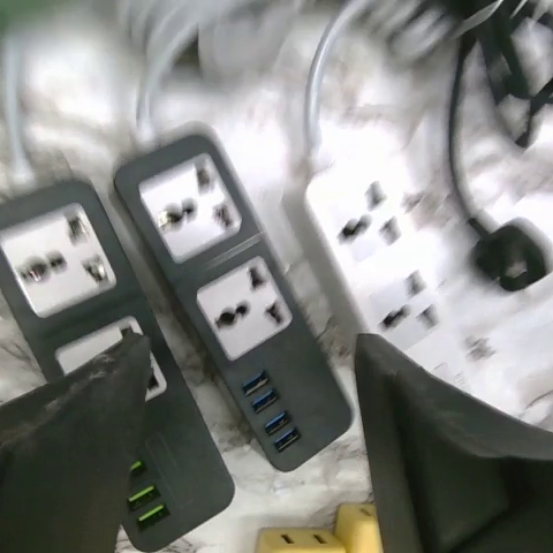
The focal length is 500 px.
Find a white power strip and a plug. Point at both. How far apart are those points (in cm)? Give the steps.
White power strip: pixel (366, 248), depth ≈ 24.3 cm
Plug: pixel (357, 524), depth ≈ 24.9 cm
Gap in the image plane ≈ 13.8 cm
Depth gap = 24.9 − 24.3 = 0.6 cm
Distance = √(gap in the image plane² + depth gap²) = √(13.8² + 0.6²) = 13.8 cm
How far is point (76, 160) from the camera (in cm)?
22.6
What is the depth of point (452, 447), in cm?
7.2
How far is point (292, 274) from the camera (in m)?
0.262
